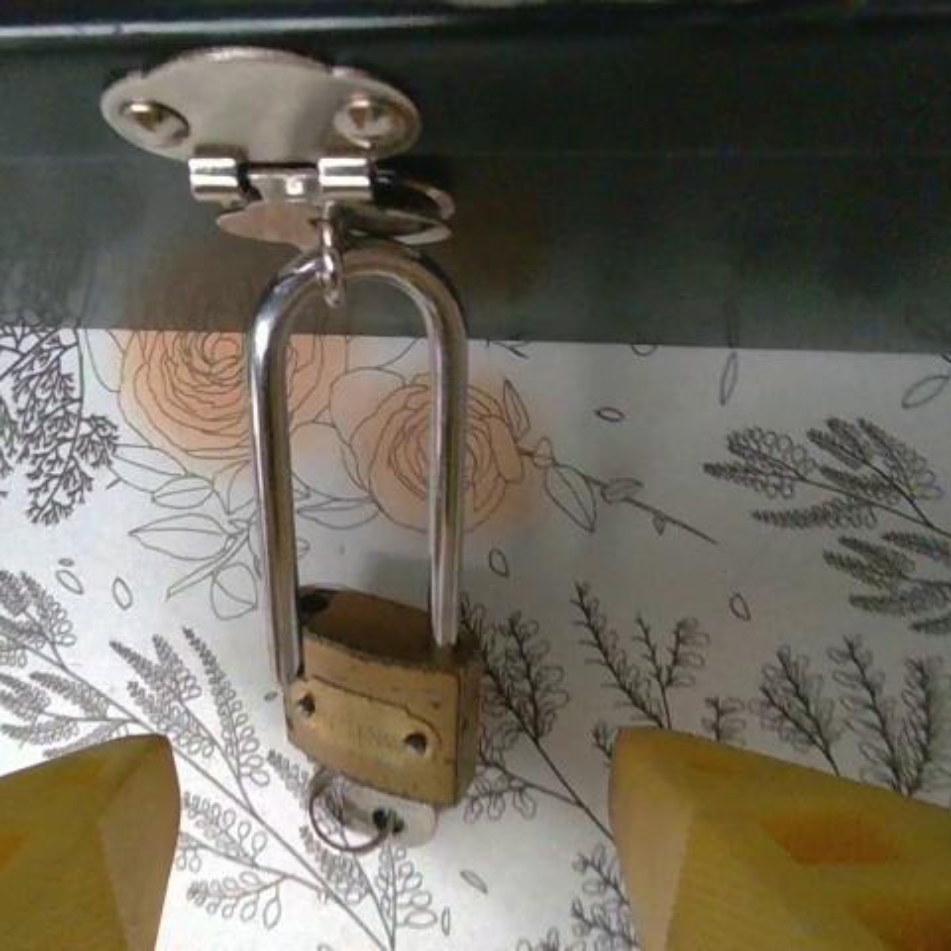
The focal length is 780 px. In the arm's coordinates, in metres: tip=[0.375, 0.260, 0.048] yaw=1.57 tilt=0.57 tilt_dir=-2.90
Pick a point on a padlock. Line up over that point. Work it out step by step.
Padlock: at (379, 684)
Where the gripper would land: (406, 745)
Offset right in the image ≈ -0.003 m
Offset up in the image ≈ 0.009 m
Image right, in the arm's axes = (cos(yaw), sin(yaw)) = (cos(1.57), sin(1.57)) = (0.001, 1.000)
Image up, in the arm's axes = (-sin(yaw), cos(yaw)) = (-1.000, 0.001)
Move = offset right * image right + offset up * image up = -0.003 * (0.001, 1.000) + 0.009 * (-1.000, 0.001) = (-0.009, -0.003) m
New position = tip + move = (0.375, 0.260) + (-0.009, -0.003) = (0.366, 0.257) m
Distance to move = sqrt((-0.009)^2 + (-0.003)^2) = 0.009 m
Lined up before the move (within 0.02 m)? 0.009 < 0.02, so yes
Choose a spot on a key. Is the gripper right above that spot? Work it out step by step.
Key: at (375, 813)
Where the gripper would land: (406, 745)
Offset right in the image ≈ -0.008 m
Offset up in the image ≈ -0.016 m
Image right, in the arm's axes = (cos(yaw), sin(yaw)) = (cos(1.57), sin(1.57)) = (0.001, 1.000)
Image up, in the arm's axes = (-sin(yaw), cos(yaw)) = (-1.000, 0.001)
Move = offset right * image right + offset up * image up = -0.008 * (0.001, 1.000) + (-0.016) * (-1.000, 0.001) = (0.016, -0.008) m
New position = tip + move = (0.375, 0.260) + (0.016, -0.008) = (0.391, 0.252) m
Distance to move = sqrt(0.016^2 + (-0.008)^2) = 0.018 m
Lined up (within 0.02 m)? 0.018 < 0.02, so yes
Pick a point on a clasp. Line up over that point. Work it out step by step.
Clasp: at (264, 109)
Where the gripper would land: (406, 745)
Offset right in the image ≈ -0.002 m
Offset up in the image ≈ 0.056 m
Image right, in the arm's axes = (cos(yaw), sin(yaw)) = (cos(1.57), sin(1.57)) = (0.001, 1.000)
Image up, in the arm's axes = (-sin(yaw), cos(yaw)) = (-1.000, 0.001)
Move = offset right * image right + offset up * image up = -0.002 * (0.001, 1.000) + 0.056 * (-1.000, 0.001) = (-0.056, -0.002) m
New position = tip + move = (0.375, 0.260) + (-0.056, -0.002) = (0.319, 0.258) m
Distance to move = sqrt((-0.056)^2 + (-0.002)^2) = 0.056 m
Lined up before the move (within 0.02 m)? 0.056 >= 0.02, so no
